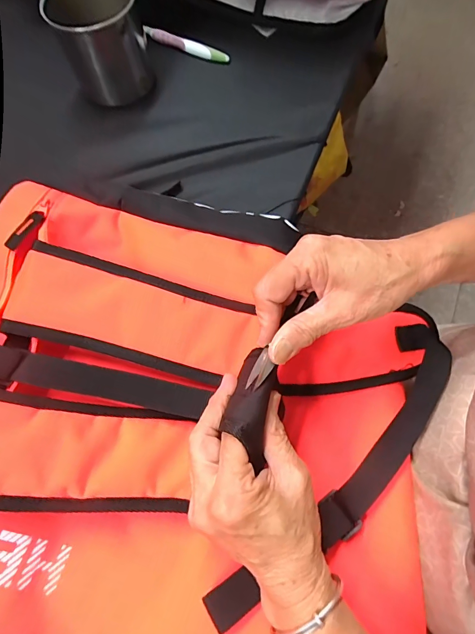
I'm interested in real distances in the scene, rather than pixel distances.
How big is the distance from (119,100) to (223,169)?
0.584 ft

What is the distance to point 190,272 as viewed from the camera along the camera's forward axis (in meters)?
0.338

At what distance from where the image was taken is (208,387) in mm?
301

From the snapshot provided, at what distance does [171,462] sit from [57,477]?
8.1 centimetres

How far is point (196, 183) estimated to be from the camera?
0.410 metres

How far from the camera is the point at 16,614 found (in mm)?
249

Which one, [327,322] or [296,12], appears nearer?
[327,322]

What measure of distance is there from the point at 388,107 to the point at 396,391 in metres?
1.415

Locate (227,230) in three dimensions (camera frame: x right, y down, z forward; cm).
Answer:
(-1.0, -8.7, 36.0)

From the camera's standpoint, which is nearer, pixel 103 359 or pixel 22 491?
pixel 22 491

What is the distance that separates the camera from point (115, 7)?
0.429 meters

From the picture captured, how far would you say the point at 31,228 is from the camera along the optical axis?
0.329 meters

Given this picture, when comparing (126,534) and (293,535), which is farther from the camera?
(126,534)

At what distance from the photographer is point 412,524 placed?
28.7 cm

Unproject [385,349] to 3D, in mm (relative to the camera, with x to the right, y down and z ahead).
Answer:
(135, 30, 320)

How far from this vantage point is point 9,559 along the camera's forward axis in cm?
26.1

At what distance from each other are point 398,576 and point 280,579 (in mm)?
123

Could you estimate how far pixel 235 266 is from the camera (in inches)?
13.35

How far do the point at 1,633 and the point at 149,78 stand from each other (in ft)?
1.863

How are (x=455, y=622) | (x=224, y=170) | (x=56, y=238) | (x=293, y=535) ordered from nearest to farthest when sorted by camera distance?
1. (x=293, y=535)
2. (x=455, y=622)
3. (x=56, y=238)
4. (x=224, y=170)

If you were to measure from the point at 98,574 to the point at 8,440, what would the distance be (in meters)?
0.123

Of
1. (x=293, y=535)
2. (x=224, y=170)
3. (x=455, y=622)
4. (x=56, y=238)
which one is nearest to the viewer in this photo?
(x=293, y=535)

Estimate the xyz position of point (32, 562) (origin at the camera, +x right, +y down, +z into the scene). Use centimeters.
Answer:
(-15.3, 18.3, 26.5)
